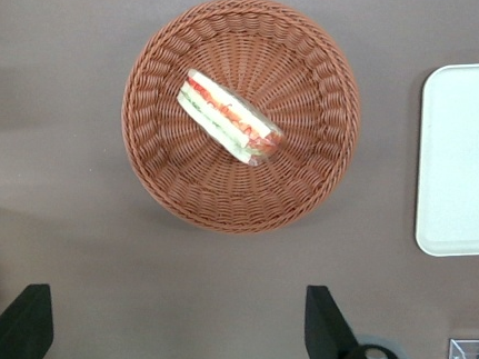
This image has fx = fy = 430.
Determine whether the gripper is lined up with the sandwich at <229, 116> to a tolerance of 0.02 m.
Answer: No
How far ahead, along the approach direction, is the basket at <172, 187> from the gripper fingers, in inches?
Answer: 16 in
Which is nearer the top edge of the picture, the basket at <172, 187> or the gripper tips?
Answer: The basket at <172, 187>
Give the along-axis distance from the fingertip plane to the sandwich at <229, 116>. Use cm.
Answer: 33 cm
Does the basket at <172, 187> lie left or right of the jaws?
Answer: Left
